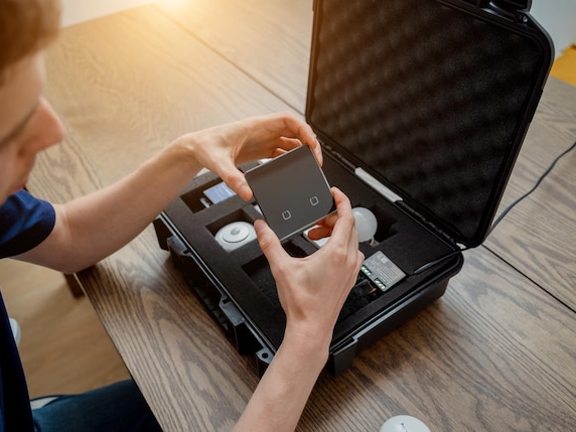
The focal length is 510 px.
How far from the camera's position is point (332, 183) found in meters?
0.91

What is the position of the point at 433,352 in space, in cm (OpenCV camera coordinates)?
(21, 20, 74)

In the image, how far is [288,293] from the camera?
0.63m

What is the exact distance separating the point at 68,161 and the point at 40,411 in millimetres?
491

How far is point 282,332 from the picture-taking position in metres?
0.69

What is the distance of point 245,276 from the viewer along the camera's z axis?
0.76 meters

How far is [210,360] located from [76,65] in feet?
3.22

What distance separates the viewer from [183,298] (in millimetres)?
809

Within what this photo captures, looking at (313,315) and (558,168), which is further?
(558,168)

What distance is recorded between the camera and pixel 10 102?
393mm

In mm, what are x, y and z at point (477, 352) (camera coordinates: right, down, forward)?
(272, 196, 740)

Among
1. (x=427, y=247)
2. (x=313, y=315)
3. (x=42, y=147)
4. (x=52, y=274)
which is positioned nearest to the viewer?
(x=42, y=147)

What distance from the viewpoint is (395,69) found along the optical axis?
0.81 metres

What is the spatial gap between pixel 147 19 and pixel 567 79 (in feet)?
3.93

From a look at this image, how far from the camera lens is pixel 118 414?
850 mm

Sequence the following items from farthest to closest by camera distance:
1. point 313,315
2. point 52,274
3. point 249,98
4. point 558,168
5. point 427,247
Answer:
point 52,274
point 249,98
point 558,168
point 427,247
point 313,315

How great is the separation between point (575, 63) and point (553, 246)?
0.77 m

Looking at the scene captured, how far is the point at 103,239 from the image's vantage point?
83cm

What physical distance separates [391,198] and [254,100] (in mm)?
444

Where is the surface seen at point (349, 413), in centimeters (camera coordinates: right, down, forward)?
(8, 26, 67)

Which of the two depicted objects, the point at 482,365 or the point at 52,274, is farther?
the point at 52,274

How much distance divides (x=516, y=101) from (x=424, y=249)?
25cm

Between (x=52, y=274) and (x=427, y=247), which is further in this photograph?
(x=52, y=274)
